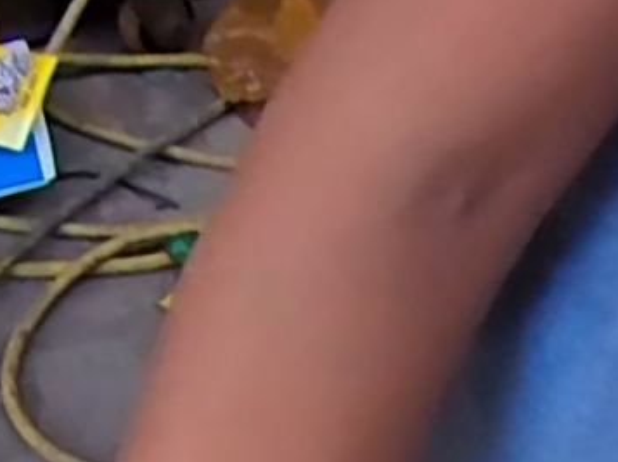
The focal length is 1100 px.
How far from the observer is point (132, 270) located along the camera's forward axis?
0.655 meters

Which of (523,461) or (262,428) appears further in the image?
(523,461)

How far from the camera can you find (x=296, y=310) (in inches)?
9.68

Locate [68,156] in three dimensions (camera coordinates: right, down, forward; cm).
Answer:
(-16.2, -5.0, 73.1)

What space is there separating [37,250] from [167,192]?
0.095m

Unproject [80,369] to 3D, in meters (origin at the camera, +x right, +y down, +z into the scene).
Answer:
(-0.128, 0.078, 0.609)

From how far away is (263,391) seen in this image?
0.250m

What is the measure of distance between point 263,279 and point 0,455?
370 millimetres

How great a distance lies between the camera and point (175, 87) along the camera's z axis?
80.8 centimetres

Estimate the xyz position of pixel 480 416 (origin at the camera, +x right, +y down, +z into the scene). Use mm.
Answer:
(48, 52, 312)

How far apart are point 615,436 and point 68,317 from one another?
1.370ft

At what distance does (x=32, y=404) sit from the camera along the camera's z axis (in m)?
0.590

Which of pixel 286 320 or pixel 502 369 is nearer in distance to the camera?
pixel 286 320

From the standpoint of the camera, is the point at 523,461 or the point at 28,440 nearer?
the point at 523,461

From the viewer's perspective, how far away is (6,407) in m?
0.587

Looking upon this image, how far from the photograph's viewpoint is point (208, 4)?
2.837ft

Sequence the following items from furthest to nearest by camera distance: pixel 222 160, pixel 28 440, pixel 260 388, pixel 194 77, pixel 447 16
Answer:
pixel 194 77
pixel 222 160
pixel 28 440
pixel 260 388
pixel 447 16

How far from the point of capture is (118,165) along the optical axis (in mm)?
711

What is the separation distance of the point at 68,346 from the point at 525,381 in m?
0.378

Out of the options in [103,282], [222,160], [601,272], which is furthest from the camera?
[222,160]

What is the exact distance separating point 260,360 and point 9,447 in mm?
363

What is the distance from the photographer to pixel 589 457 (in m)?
0.281

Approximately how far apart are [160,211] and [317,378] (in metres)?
0.451
